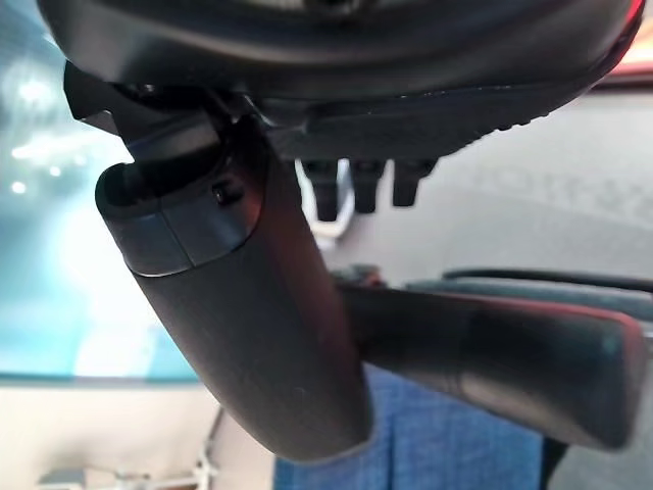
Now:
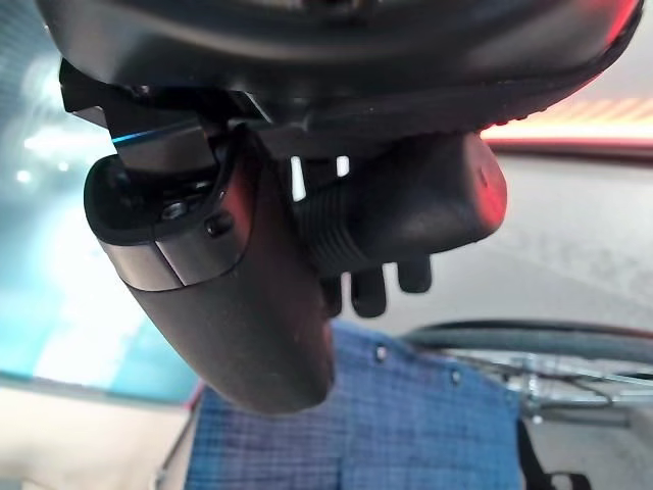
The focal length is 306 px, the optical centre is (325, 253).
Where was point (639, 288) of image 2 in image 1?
[643, 214]
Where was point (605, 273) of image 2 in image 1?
[610, 203]
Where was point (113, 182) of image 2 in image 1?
on the gripper
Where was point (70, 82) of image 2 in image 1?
on the gripper
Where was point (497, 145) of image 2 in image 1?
hidden
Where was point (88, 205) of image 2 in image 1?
on the gripper
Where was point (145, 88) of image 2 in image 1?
on the gripper
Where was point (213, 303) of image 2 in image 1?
on the gripper
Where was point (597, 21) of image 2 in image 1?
on the gripper
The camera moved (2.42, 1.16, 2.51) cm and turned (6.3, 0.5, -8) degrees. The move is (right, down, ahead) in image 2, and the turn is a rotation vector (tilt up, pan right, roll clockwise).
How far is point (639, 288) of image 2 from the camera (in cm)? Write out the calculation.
In image 1: (643, 214)
Lens distortion: small
Corrected for the turn = (643, 214) rotated by (-6.3, -0.5, 8) degrees = (637, 292)
Parallax in y = 292 − 288 = 4 px, too small to triangulate
Depth ≈ 63.1 cm
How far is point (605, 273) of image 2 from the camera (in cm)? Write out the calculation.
In image 1: (610, 203)
Lens distortion: small
Corrected for the turn = (610, 203) rotated by (-6.3, -0.5, 8) degrees = (606, 276)
Parallax in y = 276 − 273 = 3 px, too small to triangulate
Depth ≈ 69.1 cm
